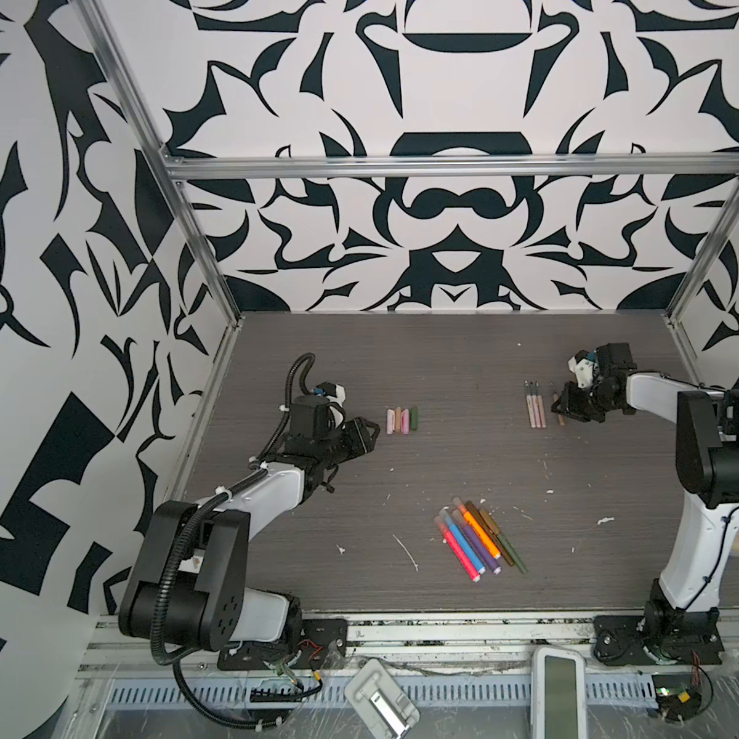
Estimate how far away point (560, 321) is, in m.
1.241
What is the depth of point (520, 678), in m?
0.725
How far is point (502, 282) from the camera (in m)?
1.211
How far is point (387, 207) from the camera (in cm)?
104.6
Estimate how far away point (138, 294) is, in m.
0.900
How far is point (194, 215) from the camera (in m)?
1.041
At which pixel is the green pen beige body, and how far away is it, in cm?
(529, 400), 104.6 cm
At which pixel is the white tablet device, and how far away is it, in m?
(559, 674), 0.688 m
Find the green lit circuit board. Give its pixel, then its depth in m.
(677, 699), 0.711 m
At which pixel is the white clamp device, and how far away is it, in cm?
(373, 684), 70.0 cm
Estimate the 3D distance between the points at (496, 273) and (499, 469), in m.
0.498
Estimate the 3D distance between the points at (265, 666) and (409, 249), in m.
0.874
